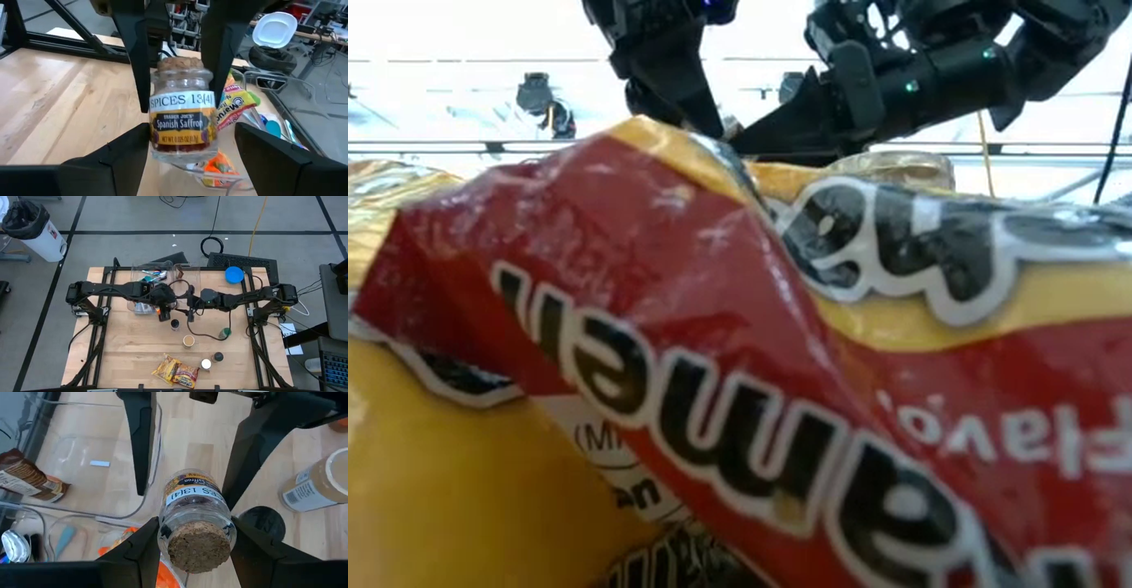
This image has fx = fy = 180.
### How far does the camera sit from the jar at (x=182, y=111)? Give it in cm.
9.2 centimeters.

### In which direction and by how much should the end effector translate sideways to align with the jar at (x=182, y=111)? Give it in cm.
0.7 centimeters left.

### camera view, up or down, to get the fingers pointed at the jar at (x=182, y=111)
Up.

